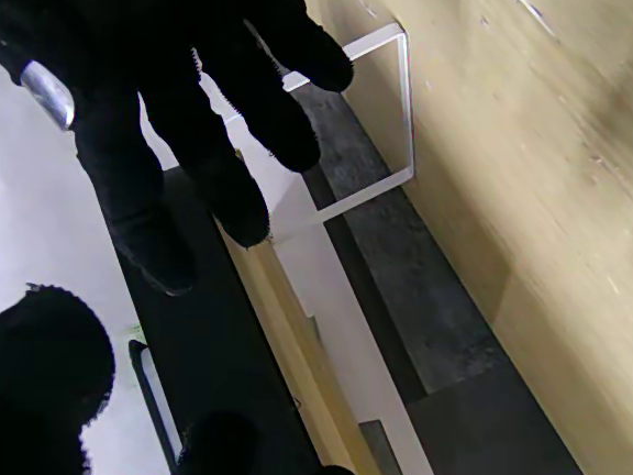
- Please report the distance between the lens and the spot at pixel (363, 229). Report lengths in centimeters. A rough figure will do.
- 65 cm
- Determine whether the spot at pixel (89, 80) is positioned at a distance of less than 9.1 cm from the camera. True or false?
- False
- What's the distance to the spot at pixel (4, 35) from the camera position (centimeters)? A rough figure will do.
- 17 cm
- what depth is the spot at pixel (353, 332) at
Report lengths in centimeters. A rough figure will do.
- 59 cm
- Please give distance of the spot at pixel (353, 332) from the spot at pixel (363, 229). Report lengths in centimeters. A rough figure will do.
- 12 cm
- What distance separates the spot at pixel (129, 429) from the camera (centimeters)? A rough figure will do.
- 52 cm
